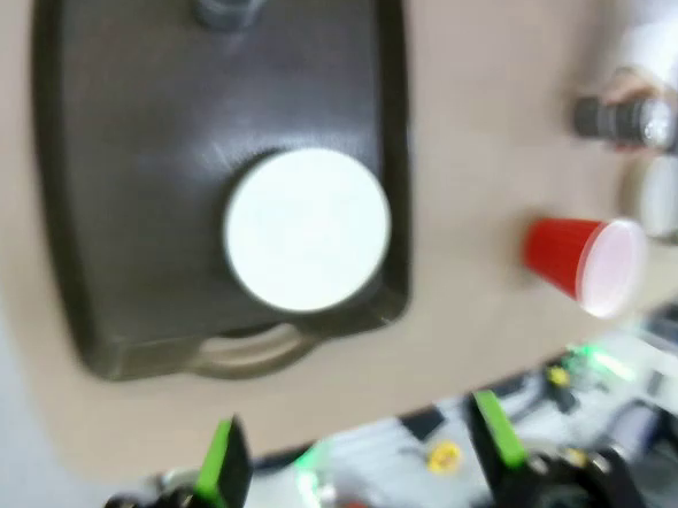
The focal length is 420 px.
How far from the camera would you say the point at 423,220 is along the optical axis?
42.4cm

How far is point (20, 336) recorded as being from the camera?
26.5 cm

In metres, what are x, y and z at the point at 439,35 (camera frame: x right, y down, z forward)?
(0.099, -0.214, 0.363)

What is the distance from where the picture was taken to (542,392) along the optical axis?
112.4 cm

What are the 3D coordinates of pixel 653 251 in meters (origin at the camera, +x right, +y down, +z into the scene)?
(0.647, -0.006, 0.687)

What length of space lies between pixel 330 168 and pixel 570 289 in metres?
0.31

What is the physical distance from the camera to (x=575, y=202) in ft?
1.73

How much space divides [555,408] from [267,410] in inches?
47.36

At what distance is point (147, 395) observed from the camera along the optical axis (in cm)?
33.6

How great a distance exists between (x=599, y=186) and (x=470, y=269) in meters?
0.28

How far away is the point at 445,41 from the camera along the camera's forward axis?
36.8cm

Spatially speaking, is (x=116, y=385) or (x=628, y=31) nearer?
(x=116, y=385)

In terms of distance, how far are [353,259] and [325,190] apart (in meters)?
0.06

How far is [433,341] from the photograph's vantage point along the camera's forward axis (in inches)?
19.31

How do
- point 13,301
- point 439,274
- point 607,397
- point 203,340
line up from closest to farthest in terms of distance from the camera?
point 13,301, point 203,340, point 439,274, point 607,397

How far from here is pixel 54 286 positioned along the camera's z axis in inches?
10.53

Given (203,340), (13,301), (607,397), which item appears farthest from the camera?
(607,397)

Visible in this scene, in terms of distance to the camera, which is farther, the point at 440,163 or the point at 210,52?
the point at 440,163

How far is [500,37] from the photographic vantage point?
0.40 metres

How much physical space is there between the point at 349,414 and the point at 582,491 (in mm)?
404

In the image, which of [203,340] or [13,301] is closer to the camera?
[13,301]

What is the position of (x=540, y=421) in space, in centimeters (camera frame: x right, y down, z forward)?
(66.3, 54.7, 118.4)

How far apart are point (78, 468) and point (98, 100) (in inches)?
13.35
